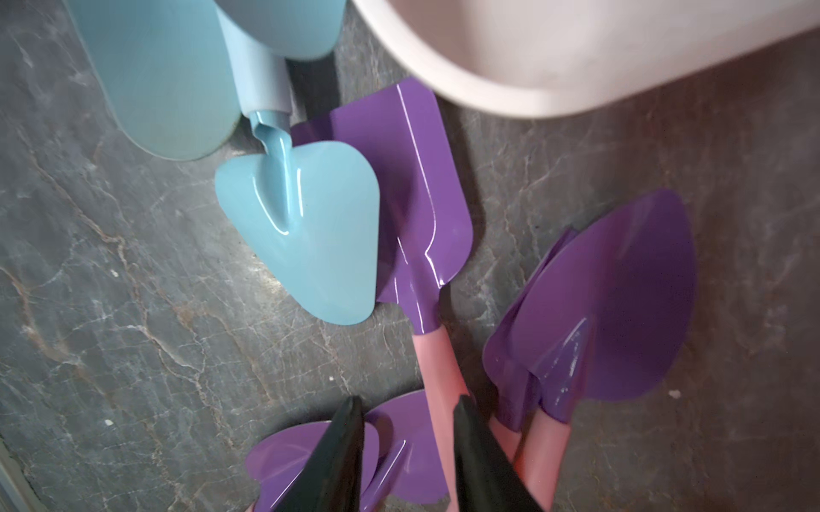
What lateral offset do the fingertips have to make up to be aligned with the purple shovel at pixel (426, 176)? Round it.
Right 1 centimeter
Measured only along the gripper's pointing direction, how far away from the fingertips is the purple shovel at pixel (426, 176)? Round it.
About 7 centimeters
